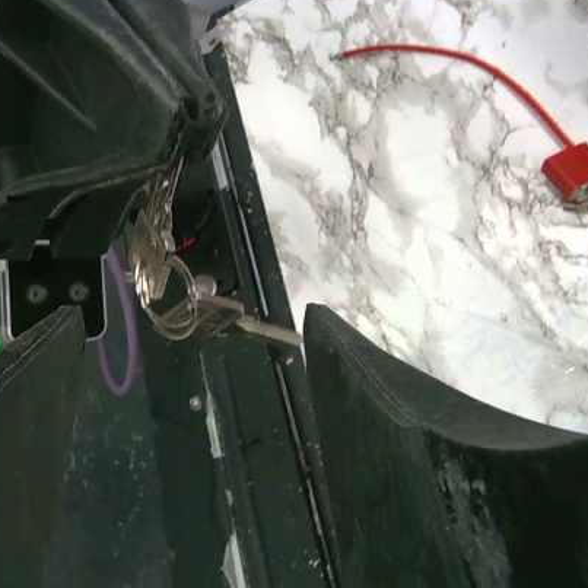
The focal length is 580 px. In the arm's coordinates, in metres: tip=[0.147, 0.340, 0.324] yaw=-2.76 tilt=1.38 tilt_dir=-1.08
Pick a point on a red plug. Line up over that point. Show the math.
Red plug: pixel (578, 171)
Going straight down, the gripper lands at: (428, 452)
Gap right in the picture ≈ 0.134 m
Gap up in the picture ≈ 0.168 m
Picture right, in the arm's axes = (cos(yaw), sin(yaw)) = (cos(-2.76), sin(-2.76)) = (-0.928, -0.372)
Picture up, in the arm's axes = (-sin(yaw), cos(yaw)) = (0.372, -0.928)
Move = gap right × picture right + gap up × picture up = 0.134 × (-0.928, -0.372) + 0.168 × (0.372, -0.928) = (-0.062, -0.206) m
New position = tip + move = (0.147, 0.340) + (-0.062, -0.206) = (0.085, 0.134) m
Length of the move = √((-0.062)² + (-0.206)²) = 0.215 m
Lined up before the move (within 0.02 m)? 0.215 ≥ 0.02, so no
